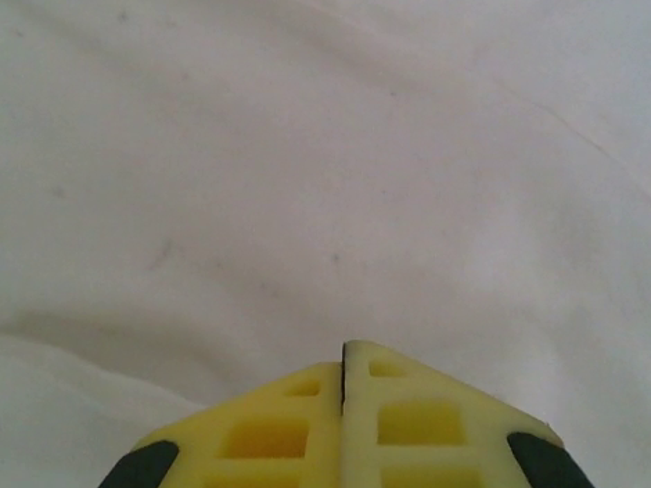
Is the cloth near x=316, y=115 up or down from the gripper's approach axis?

up

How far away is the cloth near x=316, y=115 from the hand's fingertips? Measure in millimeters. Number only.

60

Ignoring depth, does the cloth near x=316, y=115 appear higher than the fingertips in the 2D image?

yes

